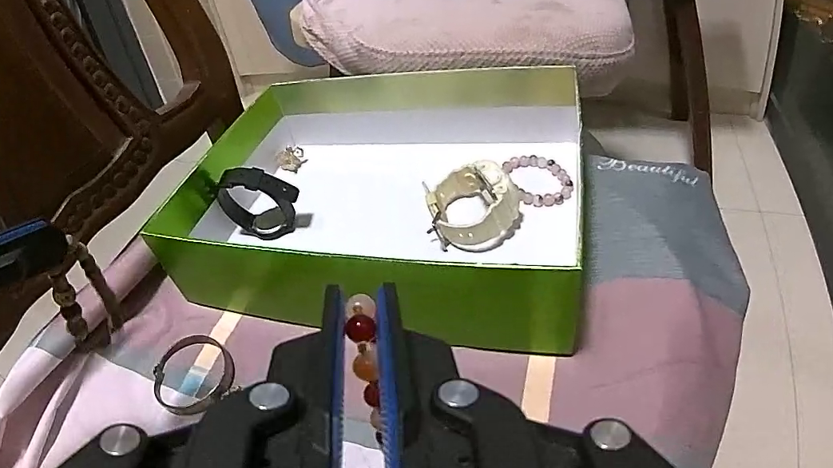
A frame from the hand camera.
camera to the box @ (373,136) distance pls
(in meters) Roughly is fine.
0.45
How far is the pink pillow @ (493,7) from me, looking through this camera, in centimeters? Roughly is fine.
47
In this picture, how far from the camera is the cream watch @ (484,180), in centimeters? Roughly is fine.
33
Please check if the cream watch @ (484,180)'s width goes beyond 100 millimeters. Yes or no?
no
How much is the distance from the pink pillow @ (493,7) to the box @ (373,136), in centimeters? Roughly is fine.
18
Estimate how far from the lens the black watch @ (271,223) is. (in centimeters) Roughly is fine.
39
